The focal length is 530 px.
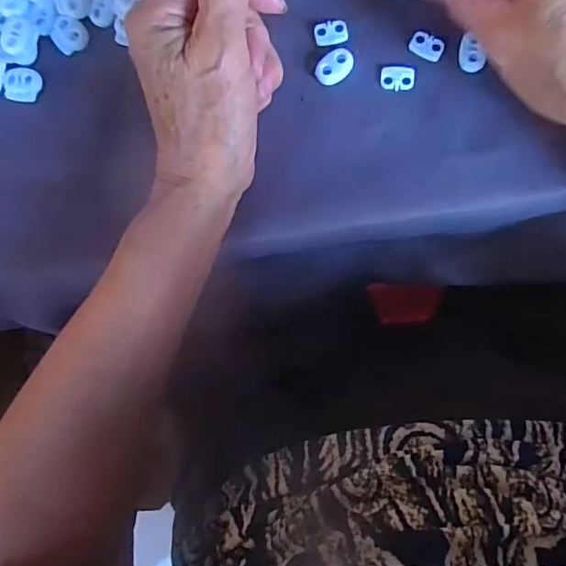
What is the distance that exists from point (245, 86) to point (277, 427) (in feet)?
0.726

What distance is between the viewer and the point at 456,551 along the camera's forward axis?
0.212 m

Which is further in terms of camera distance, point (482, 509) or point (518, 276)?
point (518, 276)

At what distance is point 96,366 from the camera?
27.1 centimetres

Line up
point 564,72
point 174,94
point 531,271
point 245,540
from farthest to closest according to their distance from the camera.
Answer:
point 531,271
point 245,540
point 174,94
point 564,72

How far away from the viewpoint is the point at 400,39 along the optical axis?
0.959 ft

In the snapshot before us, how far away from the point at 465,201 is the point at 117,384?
0.209 m

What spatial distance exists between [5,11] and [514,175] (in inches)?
12.01

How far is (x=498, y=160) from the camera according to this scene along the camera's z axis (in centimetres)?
27.7

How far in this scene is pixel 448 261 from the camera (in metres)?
0.371

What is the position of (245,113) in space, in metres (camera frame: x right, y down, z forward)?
(-0.016, -0.078, 0.247)

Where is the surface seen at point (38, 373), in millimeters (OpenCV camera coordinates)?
(-120, 45, 278)

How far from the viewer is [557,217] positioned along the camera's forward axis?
338 mm

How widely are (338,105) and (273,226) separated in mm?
77

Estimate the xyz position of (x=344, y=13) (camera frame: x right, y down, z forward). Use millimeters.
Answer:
(36, -154, 299)

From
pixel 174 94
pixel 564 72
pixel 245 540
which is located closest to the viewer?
pixel 564 72

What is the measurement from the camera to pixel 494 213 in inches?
11.50

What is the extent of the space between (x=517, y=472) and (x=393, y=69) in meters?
0.220

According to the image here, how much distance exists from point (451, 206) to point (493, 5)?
103 millimetres

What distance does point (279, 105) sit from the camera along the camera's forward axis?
29.5 centimetres

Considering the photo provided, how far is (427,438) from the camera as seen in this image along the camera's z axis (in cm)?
25.3

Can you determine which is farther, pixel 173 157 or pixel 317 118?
pixel 317 118

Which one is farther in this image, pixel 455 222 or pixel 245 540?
pixel 455 222
